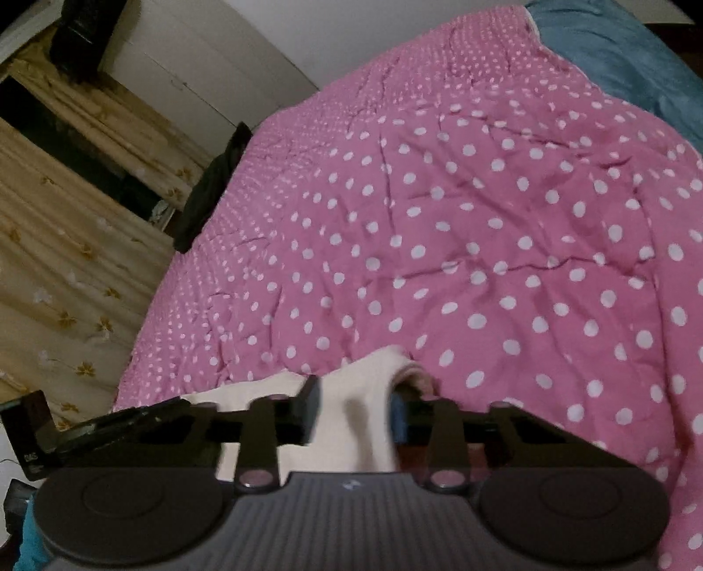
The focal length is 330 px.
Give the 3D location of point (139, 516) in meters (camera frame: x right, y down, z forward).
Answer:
(-0.037, 0.037, 0.038)

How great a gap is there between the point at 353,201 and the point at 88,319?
6.373 ft

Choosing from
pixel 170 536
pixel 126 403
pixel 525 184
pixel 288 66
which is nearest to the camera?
pixel 170 536

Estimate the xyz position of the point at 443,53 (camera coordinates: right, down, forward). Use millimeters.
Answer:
(191, -526, 516)

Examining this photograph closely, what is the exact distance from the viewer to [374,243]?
9.12 inches

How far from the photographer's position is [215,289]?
0.412m

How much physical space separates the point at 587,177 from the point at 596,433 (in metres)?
0.150

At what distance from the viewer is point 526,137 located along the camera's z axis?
18.7 cm

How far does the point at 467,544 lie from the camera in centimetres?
3.8

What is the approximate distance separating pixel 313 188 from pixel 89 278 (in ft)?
6.233

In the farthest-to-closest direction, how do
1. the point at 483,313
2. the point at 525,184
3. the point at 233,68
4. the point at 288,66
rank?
the point at 288,66 → the point at 233,68 → the point at 525,184 → the point at 483,313

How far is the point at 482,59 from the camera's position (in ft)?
1.438

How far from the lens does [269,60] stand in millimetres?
1512

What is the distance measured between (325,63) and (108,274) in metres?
1.843

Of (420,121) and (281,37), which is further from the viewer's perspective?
(281,37)

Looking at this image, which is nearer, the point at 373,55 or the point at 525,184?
the point at 525,184

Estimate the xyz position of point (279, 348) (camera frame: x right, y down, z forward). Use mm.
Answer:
(-60, 36, 265)

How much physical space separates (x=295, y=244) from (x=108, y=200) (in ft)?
6.580

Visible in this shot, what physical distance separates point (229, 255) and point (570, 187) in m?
0.428

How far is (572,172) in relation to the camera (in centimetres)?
16.2

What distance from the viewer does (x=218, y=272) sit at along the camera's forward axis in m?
0.439

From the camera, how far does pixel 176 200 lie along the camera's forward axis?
6.073ft

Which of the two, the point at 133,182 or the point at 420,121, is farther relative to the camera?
the point at 133,182
